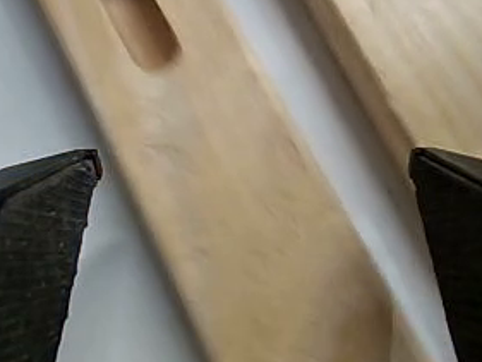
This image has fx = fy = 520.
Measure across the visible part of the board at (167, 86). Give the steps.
Real size ~ 3.4 cm
Edges: (101, 124), (243, 44)
Apparent size = sqrt((243 - 101)**2 + (124 - 44)**2) = 163 px
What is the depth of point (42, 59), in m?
0.128
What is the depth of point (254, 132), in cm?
10.5
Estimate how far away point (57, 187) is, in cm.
8.2
